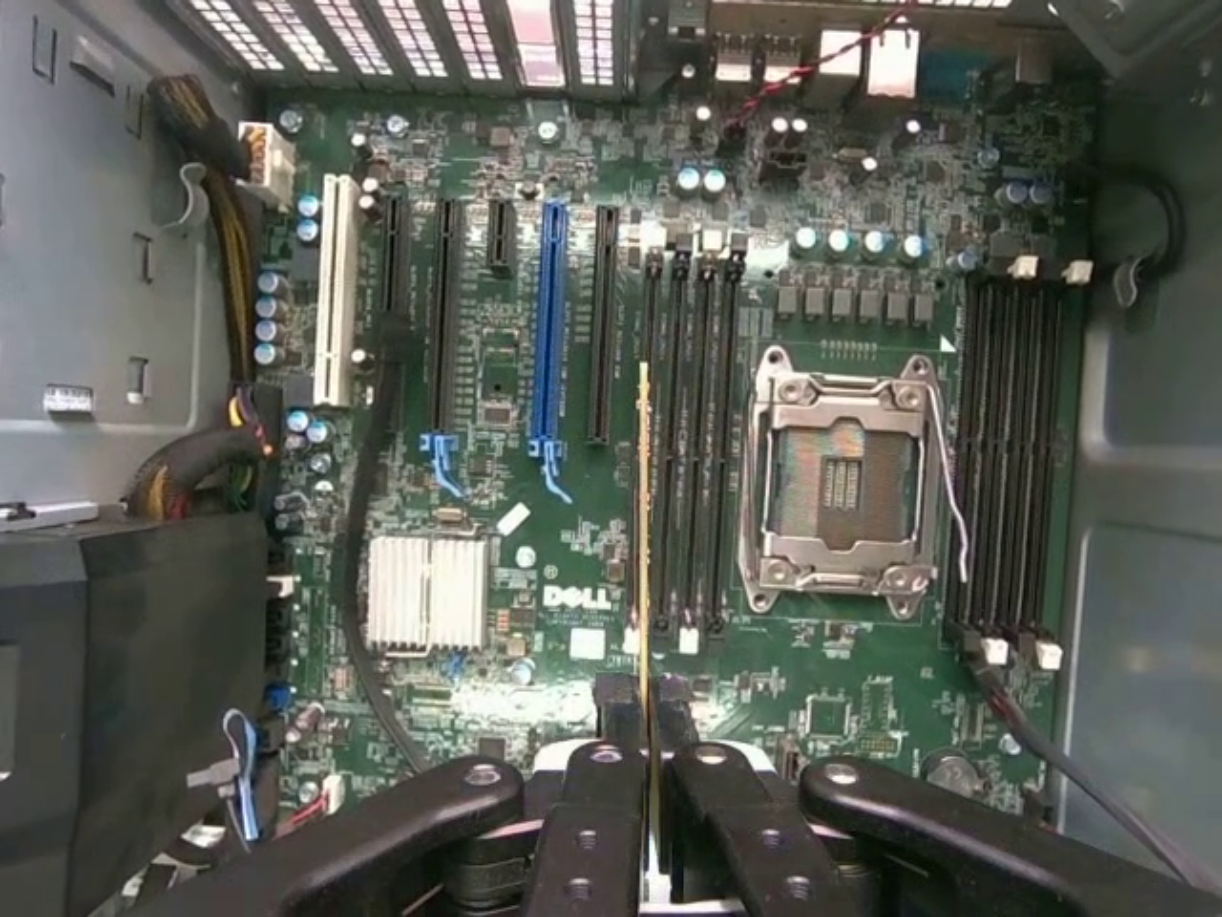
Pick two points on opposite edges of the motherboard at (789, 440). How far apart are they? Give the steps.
Real span ≈ 30.3 cm
Endpoints: (288, 437), (1072, 443)
Span in the image = √((1072 − 288)² + (443 − 437)²) = 784 px
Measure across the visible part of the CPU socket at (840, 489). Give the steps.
Real span ≈ 8.3 cm
Endpoints: (835, 593), (846, 377)
Span in the image = √((846 − 835)² + (593 − 377)²) = 216 px
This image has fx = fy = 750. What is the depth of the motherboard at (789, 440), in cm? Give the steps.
Depth = focal length × real span / span in the image = 750 × 30.3 / 784 = 29.0 cm
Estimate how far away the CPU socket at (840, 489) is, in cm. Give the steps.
Depth = focal length × real span / span in the image = 750 × 8.3 / 216 = 28.8 cm
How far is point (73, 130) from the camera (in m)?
0.202
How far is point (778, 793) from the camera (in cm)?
10.5
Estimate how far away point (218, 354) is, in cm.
28.1
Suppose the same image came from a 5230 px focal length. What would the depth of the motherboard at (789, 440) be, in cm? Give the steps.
Depth = focal length × real span / span in the image = 5230 × 30.3 / 784 = 202.1 cm
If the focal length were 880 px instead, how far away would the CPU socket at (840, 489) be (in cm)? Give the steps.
Depth = focal length × real span / span in the image = 880 × 8.3 / 216 = 33.8 cm
